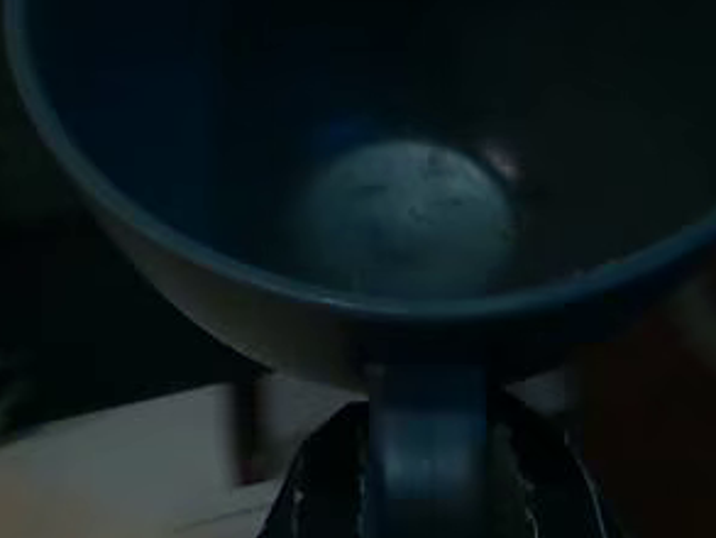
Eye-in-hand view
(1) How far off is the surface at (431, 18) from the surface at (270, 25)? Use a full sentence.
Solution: In the real scene, the surface at (270, 25) and the surface at (431, 18) are separated by 27 millimetres, point to point.
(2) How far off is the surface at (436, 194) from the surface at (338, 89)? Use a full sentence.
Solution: In the real scene, the surface at (338, 89) and the surface at (436, 194) are separated by 24 millimetres, point to point.
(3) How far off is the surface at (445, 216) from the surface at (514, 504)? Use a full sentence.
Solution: In the real scene, the surface at (514, 504) and the surface at (445, 216) are separated by 88 millimetres, point to point.
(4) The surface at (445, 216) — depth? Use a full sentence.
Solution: Relative to the camera, the surface at (445, 216) sits at a depth of 169 millimetres.
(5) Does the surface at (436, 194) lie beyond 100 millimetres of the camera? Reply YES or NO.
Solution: YES
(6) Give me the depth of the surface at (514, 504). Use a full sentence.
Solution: The distance from the camera to the surface at (514, 504) is 86 millimetres.
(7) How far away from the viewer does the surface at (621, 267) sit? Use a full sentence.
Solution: From the lens, the surface at (621, 267) is about 84 millimetres away.
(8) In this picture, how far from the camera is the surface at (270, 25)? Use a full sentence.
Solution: Seen from the camera, the surface at (270, 25) lies at a depth of 156 millimetres.
